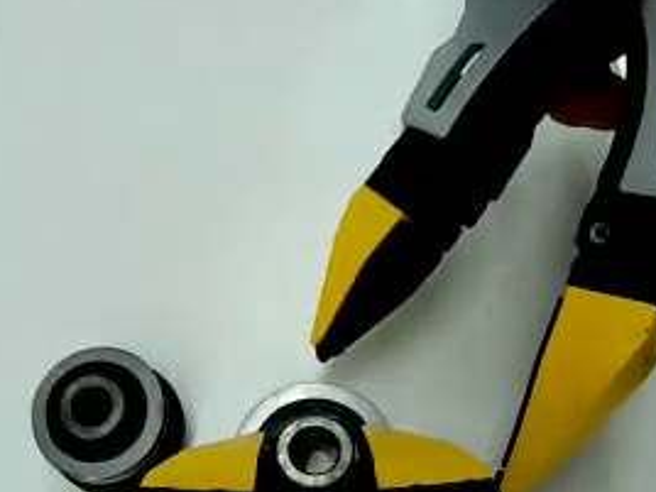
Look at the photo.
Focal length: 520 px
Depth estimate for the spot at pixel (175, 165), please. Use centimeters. 21.9 cm
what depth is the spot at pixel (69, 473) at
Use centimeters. 11.9 cm
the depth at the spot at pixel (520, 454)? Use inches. 4.0 in
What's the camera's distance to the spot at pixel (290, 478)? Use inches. 4.9 in
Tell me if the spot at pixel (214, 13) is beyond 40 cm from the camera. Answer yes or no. no
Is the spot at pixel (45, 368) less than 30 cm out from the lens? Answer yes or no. yes
